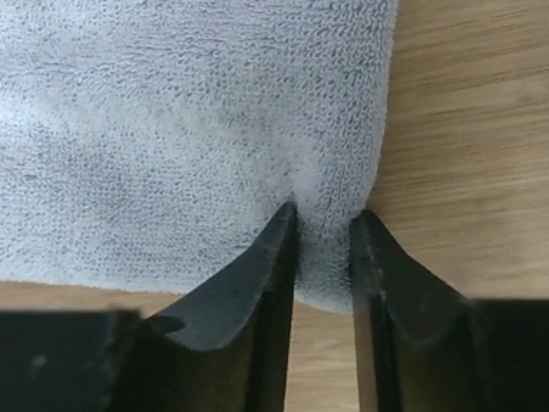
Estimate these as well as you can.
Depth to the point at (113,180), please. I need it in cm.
16.2
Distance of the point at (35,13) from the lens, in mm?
149
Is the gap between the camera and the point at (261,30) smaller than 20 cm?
yes
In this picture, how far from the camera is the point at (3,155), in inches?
6.7
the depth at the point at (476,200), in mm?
140
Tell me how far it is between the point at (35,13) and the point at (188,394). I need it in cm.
13.4
